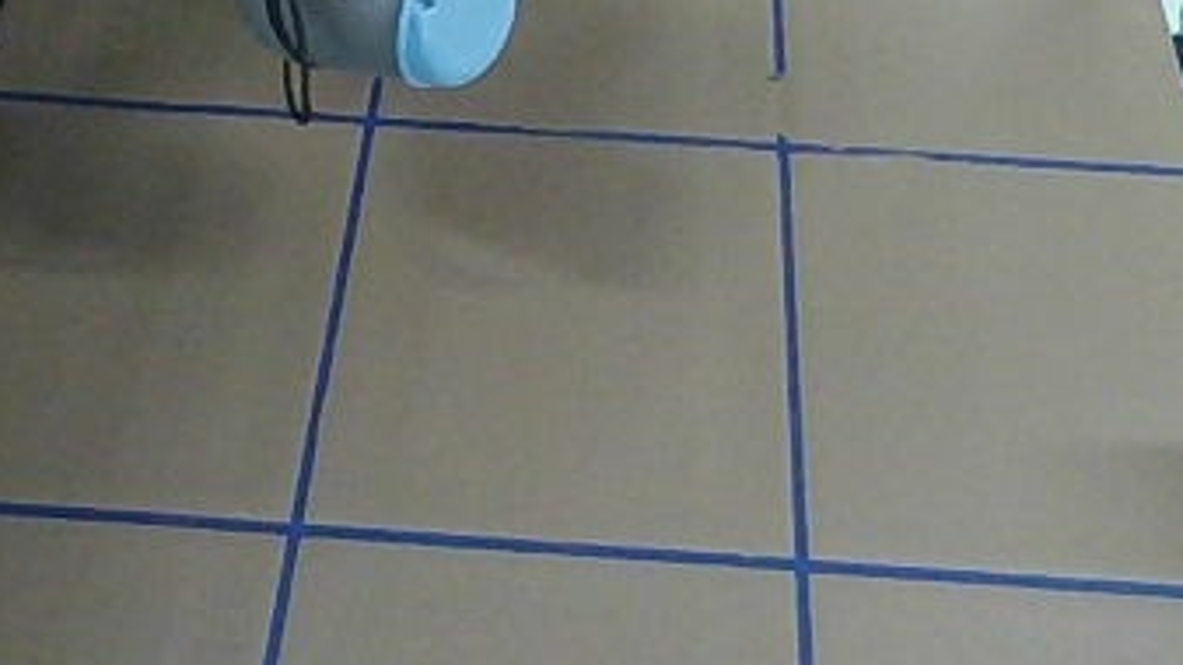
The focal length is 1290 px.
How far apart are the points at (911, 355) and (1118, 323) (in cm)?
18.7
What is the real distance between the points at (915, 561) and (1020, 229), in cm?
34.1
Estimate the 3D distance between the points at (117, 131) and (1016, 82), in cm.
88.2
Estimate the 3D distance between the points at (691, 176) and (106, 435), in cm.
56.2
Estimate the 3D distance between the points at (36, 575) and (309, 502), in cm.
21.4
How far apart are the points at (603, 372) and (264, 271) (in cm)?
31.6
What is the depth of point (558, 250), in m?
1.172
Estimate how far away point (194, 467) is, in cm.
105.4
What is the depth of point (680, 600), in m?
0.989
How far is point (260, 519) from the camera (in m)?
1.026
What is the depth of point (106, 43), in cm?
130.7
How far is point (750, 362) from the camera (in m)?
1.108
